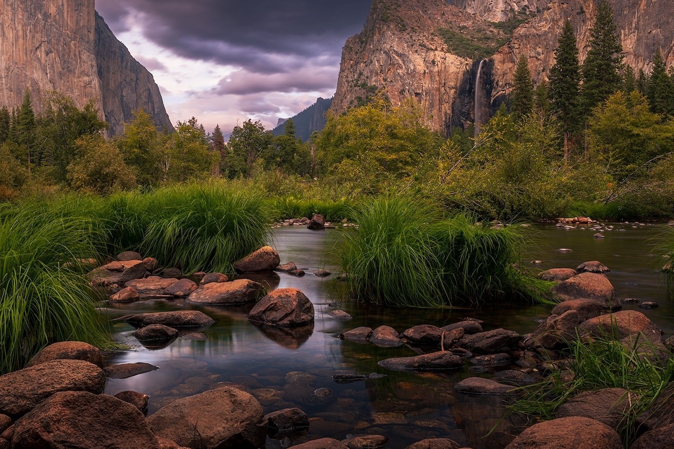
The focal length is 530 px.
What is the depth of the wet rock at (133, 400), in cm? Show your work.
Edges: (115, 393), (147, 413)
Real span: about 30.4 cm
Span in the image = sqrt((147 - 115)^2 + (413 - 393)^2) = 38 px
Distance from the camera = focal length * real span / span in the image = 530 * 30.4 / 38 = 424.0 cm
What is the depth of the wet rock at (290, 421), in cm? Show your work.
Edges: (267, 425), (308, 417)
Real span: about 32.2 cm
Span in the image = sqrt((308 - 267)^2 + (425 - 417)^2) = 42 px
Distance from the camera = focal length * real span / span in the image = 530 * 32.2 / 42 = 406.3 cm
